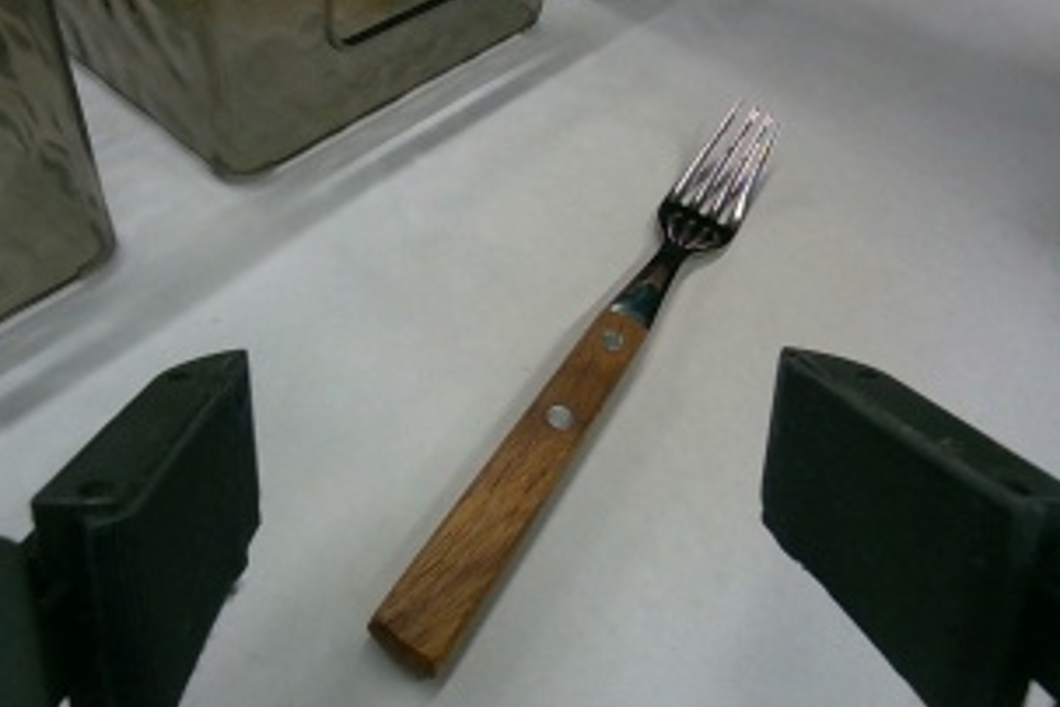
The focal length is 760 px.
How much is the width of the reddish wooden handle at (421, 621)? Use a full sentence.
=> The breadth of the reddish wooden handle at (421, 621) is about 14 mm.
What is the depth value of the reddish wooden handle at (421, 621)? Use a full sentence.
=> From where the picture was taken, the reddish wooden handle at (421, 621) is about 143 mm away.
